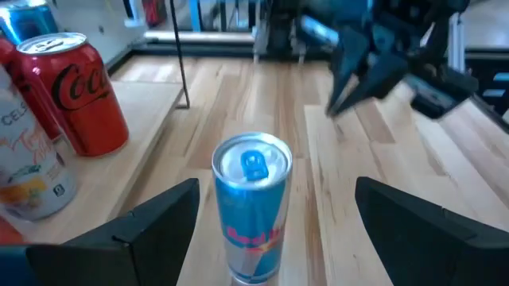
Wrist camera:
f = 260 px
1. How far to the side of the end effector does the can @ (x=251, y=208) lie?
left 13 mm
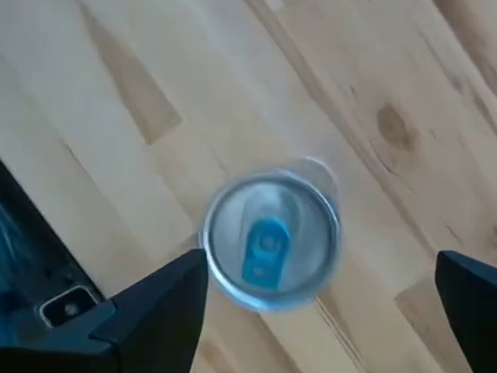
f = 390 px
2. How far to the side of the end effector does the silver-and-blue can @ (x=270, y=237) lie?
left 19 mm
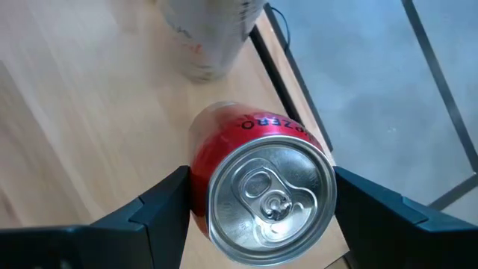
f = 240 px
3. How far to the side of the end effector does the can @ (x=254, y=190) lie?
left 6 mm
